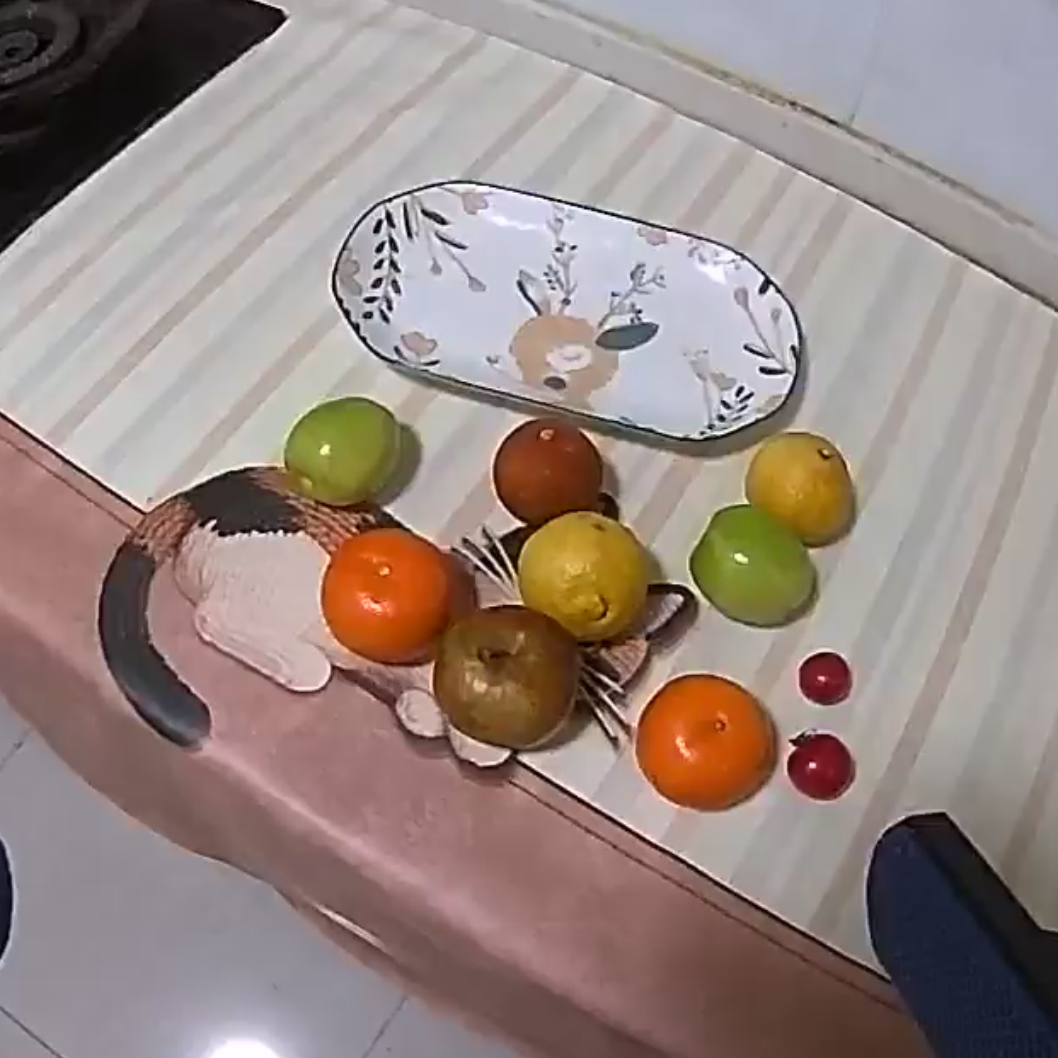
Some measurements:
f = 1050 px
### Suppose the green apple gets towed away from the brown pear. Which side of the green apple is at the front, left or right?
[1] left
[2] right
[1]

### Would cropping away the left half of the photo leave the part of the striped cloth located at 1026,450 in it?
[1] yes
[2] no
[1]

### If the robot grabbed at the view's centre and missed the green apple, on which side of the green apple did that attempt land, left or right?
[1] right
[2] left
[1]

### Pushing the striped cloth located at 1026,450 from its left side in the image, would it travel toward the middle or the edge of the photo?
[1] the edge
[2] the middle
[1]

